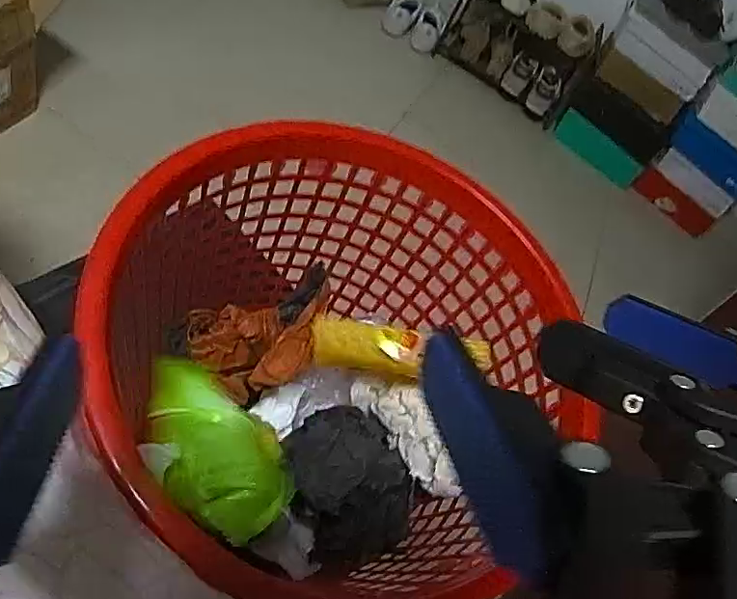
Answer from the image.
Prompt: quick check: point <94, 18> or point <561, 199> closer to cam?
Response: point <94, 18>

Prompt: Which object lies further away from the lens, point <455, 98> or point <174, 50>?
Response: point <455, 98>

Prompt: Along the viewing direction, how far away is point <59, 596> (metres)?
Response: 0.11

Prompt: Estimate the true distance between point <94, 18> and point <561, 199>. Answer in metres.
Response: 1.24

